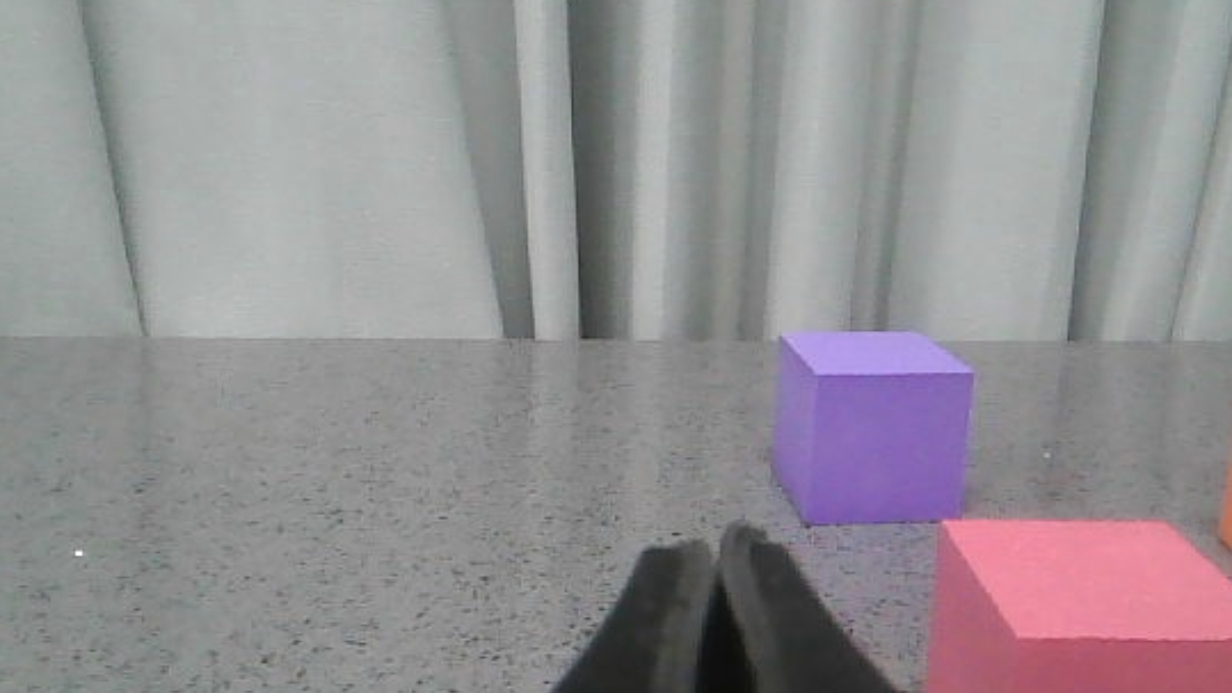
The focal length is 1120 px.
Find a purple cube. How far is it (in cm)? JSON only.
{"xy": [874, 410], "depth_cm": 41.2}
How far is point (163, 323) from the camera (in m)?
0.645
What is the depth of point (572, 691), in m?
0.086
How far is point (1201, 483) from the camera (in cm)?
47.9
